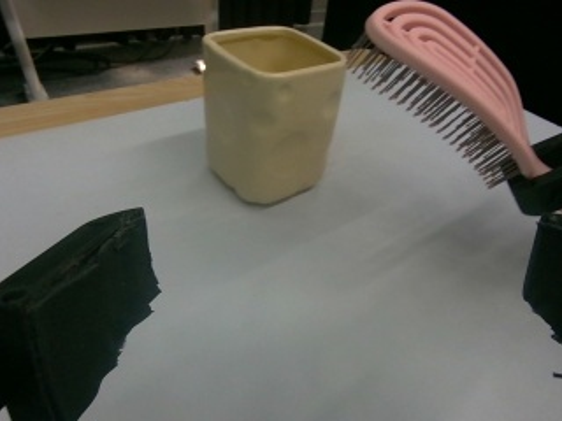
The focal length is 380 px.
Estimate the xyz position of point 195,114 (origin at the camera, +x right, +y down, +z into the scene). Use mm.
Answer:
(-89, -101, 406)

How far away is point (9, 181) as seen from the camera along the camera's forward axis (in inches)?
11.89

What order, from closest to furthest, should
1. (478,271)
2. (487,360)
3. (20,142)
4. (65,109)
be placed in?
(487,360) → (478,271) → (20,142) → (65,109)

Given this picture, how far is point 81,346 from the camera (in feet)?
0.219

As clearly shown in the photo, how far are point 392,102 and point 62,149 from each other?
14.49 inches

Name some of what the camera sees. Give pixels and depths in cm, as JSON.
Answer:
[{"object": "brush", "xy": [459, 83], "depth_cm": 16.9}]

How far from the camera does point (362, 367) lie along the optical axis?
21.6 centimetres

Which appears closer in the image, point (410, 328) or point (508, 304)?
point (410, 328)

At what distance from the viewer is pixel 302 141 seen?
10.85 inches

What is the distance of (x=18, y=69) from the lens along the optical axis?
169.0cm

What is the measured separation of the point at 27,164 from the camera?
31.9 cm

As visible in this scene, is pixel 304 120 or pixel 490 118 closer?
pixel 490 118

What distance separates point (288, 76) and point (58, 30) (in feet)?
5.188

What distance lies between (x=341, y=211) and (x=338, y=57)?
119mm

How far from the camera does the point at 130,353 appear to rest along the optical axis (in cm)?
21.1

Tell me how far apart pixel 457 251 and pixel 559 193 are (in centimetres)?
10.3

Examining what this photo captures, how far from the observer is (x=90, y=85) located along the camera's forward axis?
1696mm

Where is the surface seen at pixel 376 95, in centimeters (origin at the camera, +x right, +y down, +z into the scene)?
(12.4, -14.9, 48.7)
